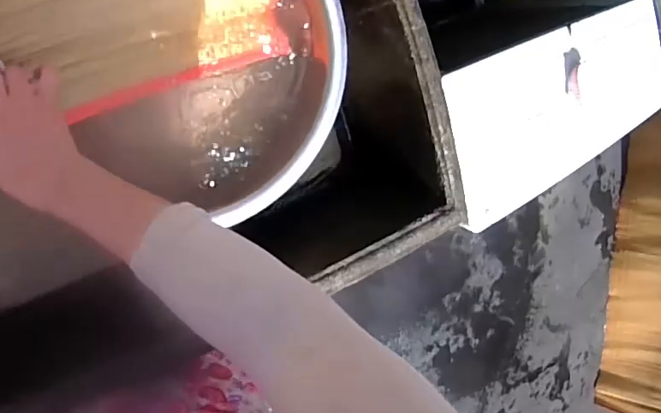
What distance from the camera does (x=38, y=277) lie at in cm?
53.6

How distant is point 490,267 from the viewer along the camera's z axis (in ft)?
5.456

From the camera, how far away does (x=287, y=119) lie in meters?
0.582

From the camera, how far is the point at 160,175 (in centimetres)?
51.7

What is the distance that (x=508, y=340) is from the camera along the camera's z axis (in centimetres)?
183.1

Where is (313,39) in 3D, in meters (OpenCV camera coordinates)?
(-0.011, -0.186, 0.578)

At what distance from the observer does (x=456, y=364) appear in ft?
5.627

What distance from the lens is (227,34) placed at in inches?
21.03

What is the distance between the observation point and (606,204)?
6.458 feet

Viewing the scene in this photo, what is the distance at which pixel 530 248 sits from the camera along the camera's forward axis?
1.756 m

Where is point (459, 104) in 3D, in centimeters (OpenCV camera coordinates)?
(19.7, -14.6, 75.6)
